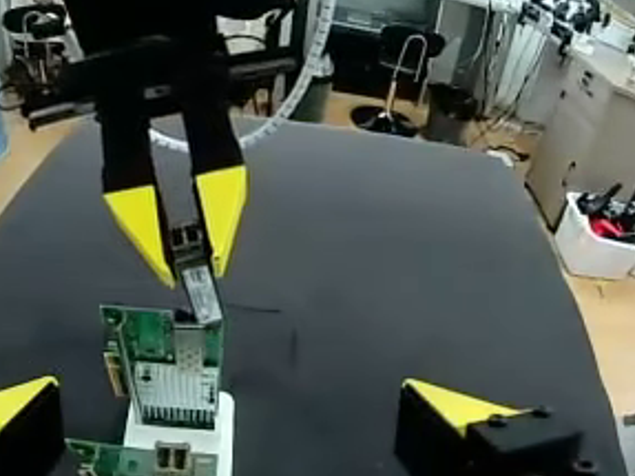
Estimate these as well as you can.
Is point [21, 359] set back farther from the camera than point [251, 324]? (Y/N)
N
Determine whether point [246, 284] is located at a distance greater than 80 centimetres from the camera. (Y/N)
N
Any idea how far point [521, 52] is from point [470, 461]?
They're about 275.3 centimetres apart.
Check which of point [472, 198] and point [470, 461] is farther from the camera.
Point [472, 198].
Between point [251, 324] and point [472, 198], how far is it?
~37.4 centimetres
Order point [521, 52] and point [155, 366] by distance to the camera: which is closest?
That's point [155, 366].
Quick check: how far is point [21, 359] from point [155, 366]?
They're about 17.9 centimetres apart.
